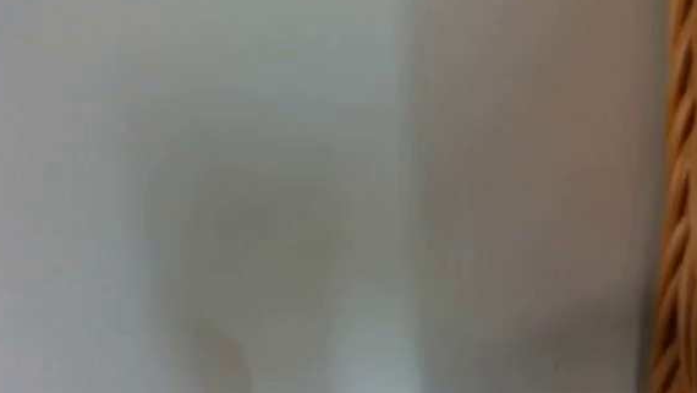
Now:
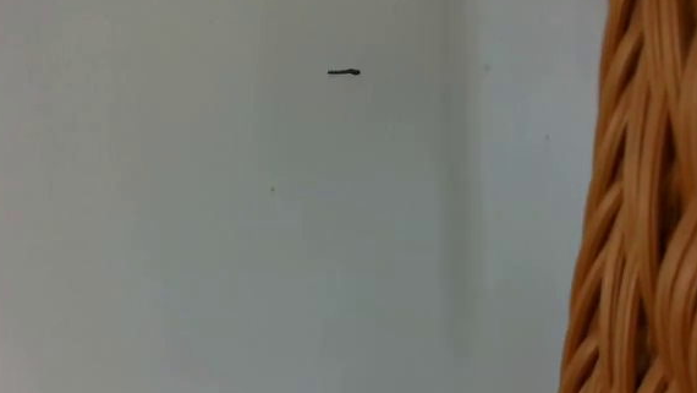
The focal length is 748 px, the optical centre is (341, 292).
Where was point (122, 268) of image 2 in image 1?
out of view
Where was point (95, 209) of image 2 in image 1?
out of view
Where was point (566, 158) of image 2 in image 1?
out of view
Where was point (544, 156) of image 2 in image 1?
out of view
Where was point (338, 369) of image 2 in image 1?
out of view
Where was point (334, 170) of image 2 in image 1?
out of view
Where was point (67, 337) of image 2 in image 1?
out of view
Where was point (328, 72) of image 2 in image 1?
out of view
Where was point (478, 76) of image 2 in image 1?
out of view
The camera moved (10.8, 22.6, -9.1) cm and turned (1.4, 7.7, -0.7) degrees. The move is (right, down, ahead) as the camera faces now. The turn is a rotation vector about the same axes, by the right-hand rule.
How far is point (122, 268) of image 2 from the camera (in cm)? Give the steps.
Match in image 1: out of view, so can't triangulate
Depth: about 29.6 cm
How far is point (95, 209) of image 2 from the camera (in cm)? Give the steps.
Match in image 1: out of view, so can't triangulate
Depth: about 28.8 cm
